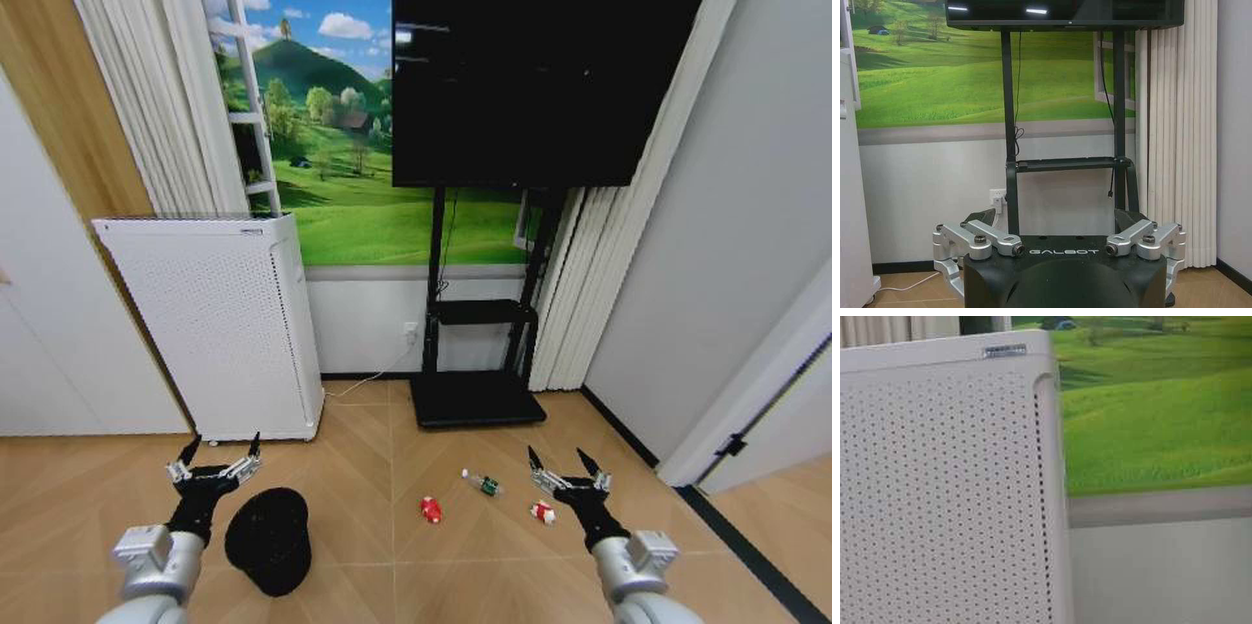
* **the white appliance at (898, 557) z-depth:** 81.9 centimetres
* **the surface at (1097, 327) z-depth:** 131.9 centimetres
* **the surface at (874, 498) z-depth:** 82.7 centimetres
